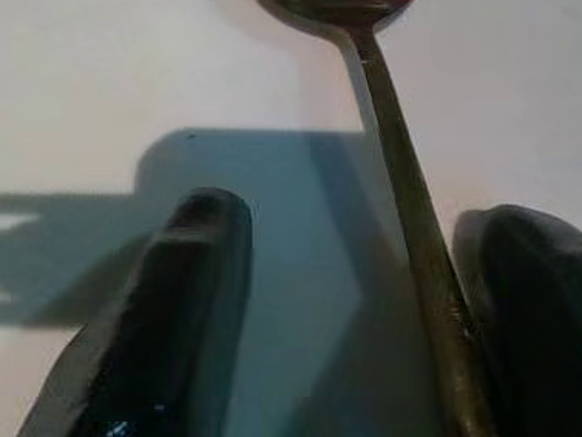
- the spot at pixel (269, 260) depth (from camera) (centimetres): 11
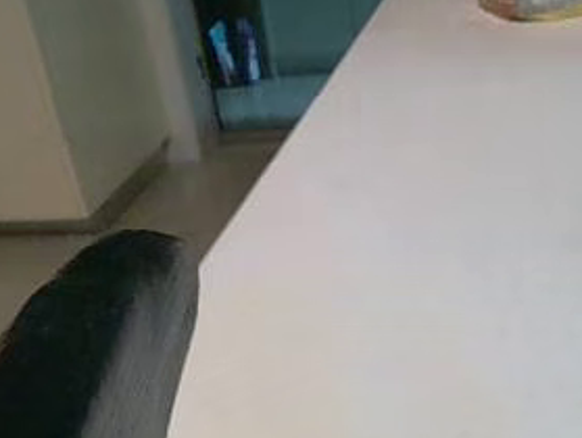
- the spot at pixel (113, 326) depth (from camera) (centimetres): 8
